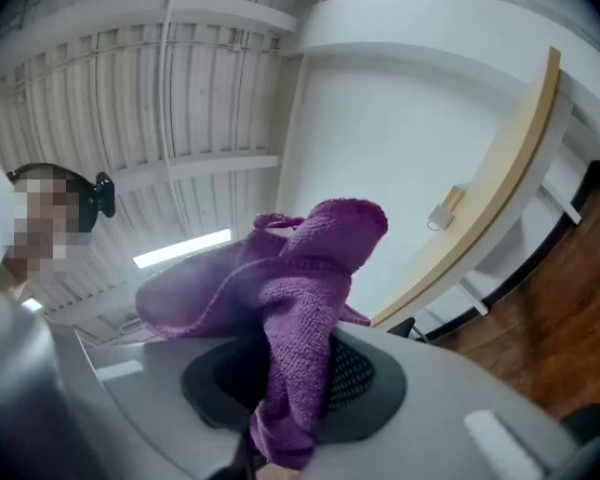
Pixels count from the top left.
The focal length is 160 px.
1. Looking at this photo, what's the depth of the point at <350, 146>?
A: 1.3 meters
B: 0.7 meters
A: 1.3 meters
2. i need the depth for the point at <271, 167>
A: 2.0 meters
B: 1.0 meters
A: 2.0 meters
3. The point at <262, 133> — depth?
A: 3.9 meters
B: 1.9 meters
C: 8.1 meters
B: 1.9 meters
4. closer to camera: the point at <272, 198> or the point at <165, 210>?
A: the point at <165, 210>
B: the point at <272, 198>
A: the point at <165, 210>
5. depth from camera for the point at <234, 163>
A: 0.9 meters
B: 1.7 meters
B: 1.7 meters
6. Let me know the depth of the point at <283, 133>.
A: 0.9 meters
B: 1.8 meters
B: 1.8 meters
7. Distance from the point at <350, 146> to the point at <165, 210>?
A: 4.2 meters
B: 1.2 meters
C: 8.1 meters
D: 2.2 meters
D: 2.2 meters
